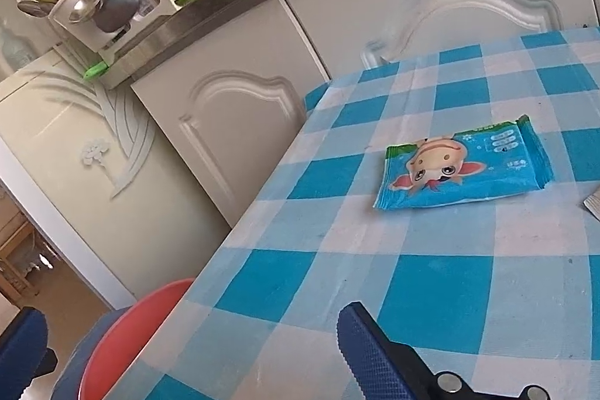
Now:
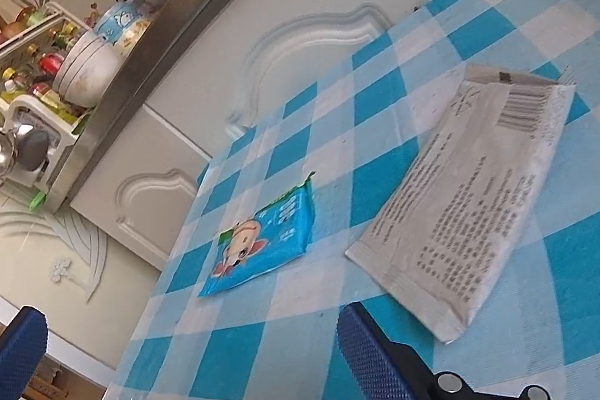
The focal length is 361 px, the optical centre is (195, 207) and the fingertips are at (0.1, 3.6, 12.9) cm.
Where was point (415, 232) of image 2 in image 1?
out of view
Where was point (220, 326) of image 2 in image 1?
[414, 251]
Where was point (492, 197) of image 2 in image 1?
out of view
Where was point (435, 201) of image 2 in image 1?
out of view
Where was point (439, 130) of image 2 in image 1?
out of view
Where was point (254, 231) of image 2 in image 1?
[458, 151]
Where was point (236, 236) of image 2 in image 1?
[427, 152]
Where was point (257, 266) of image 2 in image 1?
[478, 188]
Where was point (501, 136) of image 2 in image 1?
out of view
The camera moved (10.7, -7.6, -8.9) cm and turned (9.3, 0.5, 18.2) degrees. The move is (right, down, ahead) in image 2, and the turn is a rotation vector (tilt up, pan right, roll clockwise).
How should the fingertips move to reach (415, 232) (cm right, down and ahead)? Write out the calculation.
Same point in image 1: out of view, so can't triangulate
Depth ≈ 15.0 cm
Right of the camera ≈ 10.5 cm
Down from the camera ≈ 1.2 cm
Offset = (right, down, depth) − fingertips = (10.5, 1.2, 15.0) − (0.1, 3.6, 12.9) = (10.4, -2.4, 2.1) cm
Between the fingers? no
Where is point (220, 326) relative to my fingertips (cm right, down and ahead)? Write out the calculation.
Same point in image 1: (414, 251)
Lens distortion: too large to triangulate
Depth ≈ 25.8 cm
Right of the camera ≈ 1.9 cm
Down from the camera ≈ 8.8 cm
Offset = (right, down, depth) − fingertips = (1.9, 8.8, 25.8) − (0.1, 3.6, 12.9) = (1.8, 5.2, 12.9) cm
Between the fingers? no
